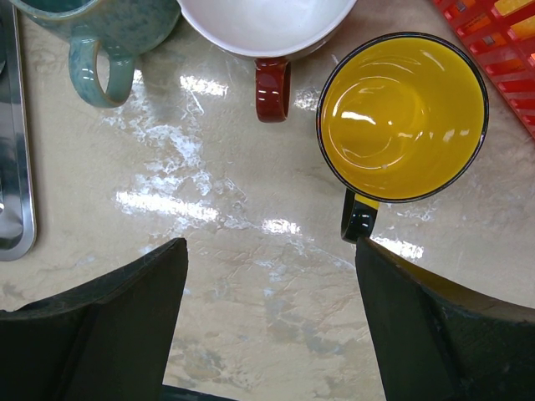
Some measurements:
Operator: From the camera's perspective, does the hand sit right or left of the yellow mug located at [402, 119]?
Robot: Left.
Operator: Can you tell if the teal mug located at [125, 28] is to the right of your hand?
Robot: No.
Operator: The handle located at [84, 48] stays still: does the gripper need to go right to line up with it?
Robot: No.
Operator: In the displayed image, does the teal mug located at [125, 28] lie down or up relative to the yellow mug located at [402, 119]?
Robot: Up.
